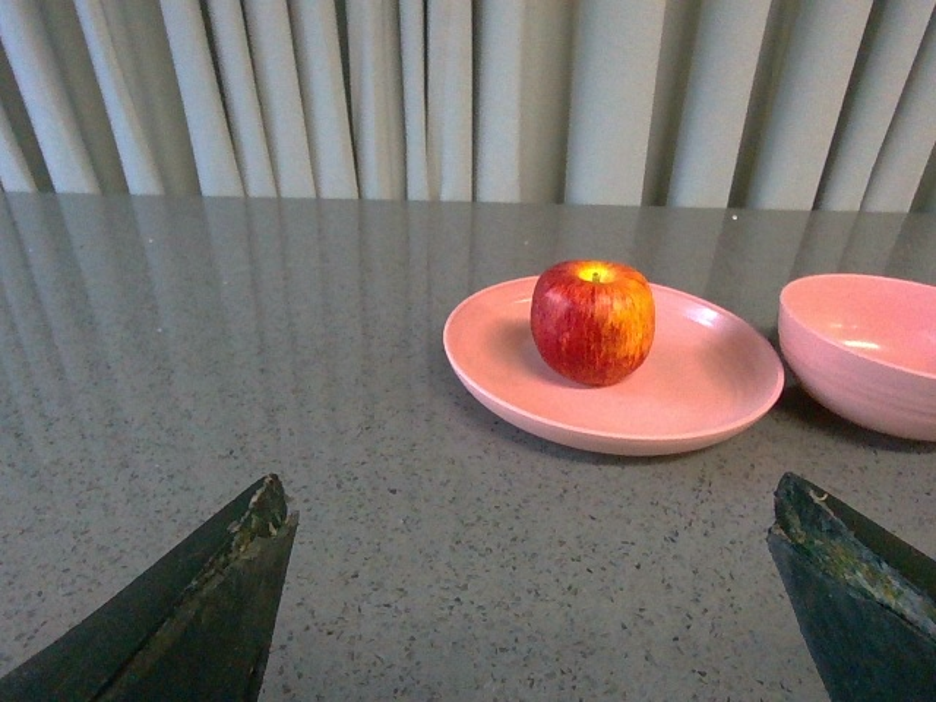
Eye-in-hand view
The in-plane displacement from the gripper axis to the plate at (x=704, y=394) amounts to 12.7 centimetres right and 11.6 centimetres down.
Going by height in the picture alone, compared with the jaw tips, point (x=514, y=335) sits higher.
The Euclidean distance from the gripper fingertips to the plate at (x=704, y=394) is 26.6 centimetres.
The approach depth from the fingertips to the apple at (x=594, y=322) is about 20.1 centimetres.
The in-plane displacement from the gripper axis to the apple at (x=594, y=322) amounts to 5.9 centimetres right and 6.9 centimetres down.
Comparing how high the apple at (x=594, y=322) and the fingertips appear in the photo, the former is higher.
